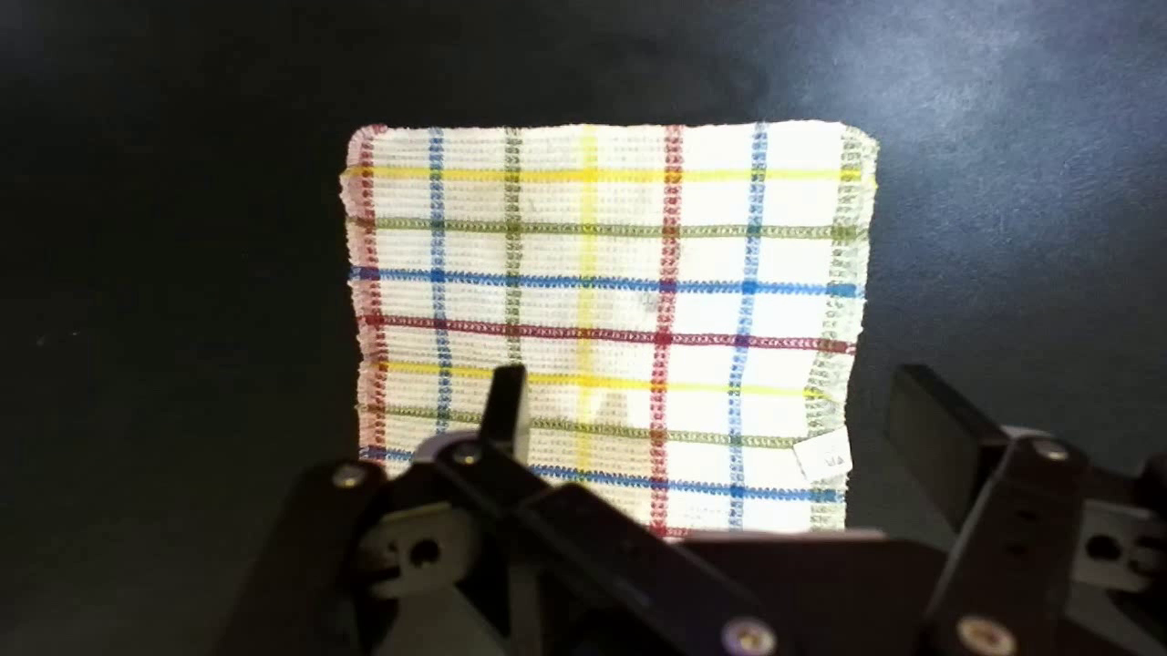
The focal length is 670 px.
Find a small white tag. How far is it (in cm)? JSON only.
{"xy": [825, 456], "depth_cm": 36.0}
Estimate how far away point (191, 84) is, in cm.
38.9
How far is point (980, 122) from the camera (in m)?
0.32
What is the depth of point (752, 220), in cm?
34.8
